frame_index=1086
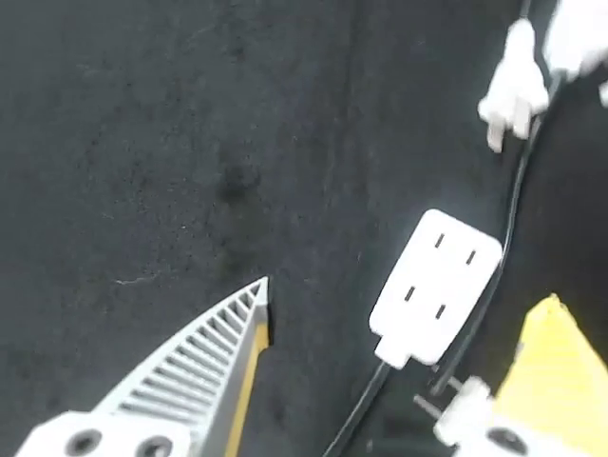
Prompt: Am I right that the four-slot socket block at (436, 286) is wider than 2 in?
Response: no

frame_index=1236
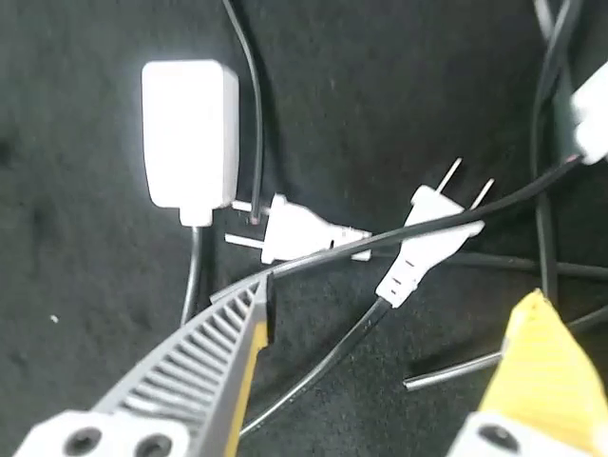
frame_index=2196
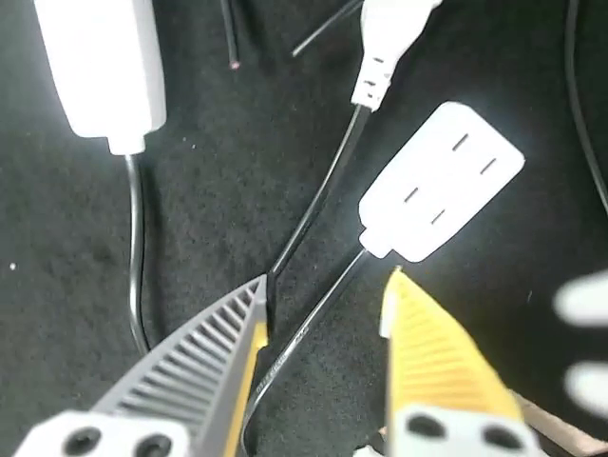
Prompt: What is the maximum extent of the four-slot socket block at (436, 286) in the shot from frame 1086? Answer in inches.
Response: roughly 2.3 in

